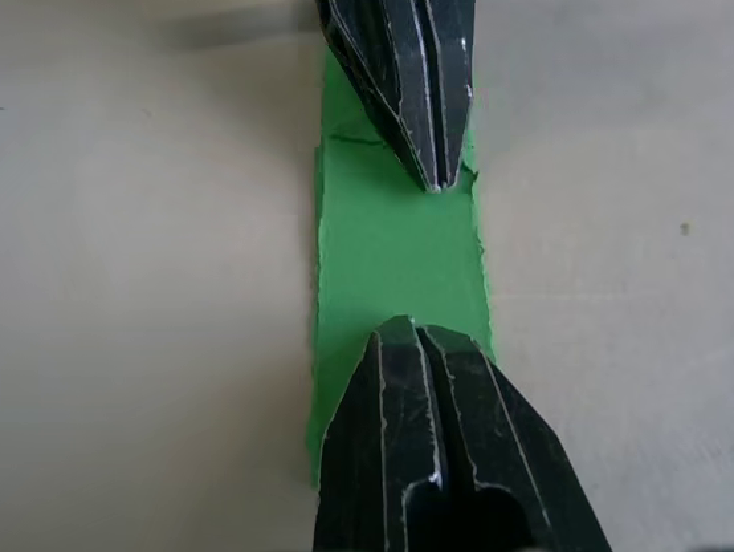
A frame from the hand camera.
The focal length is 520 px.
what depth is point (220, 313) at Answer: I'd say 10.7 centimetres.
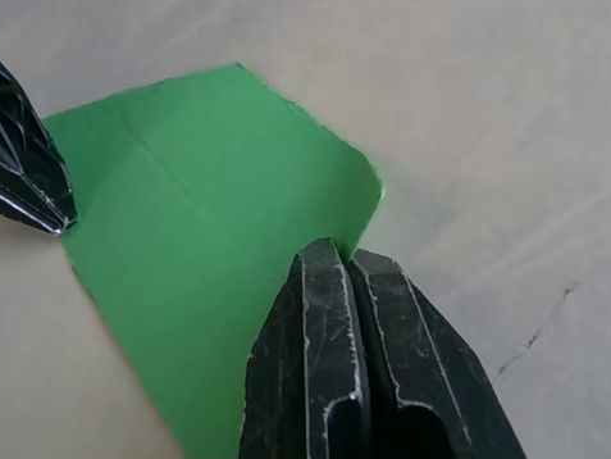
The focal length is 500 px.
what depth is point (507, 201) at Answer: I'd say 10.1 centimetres.
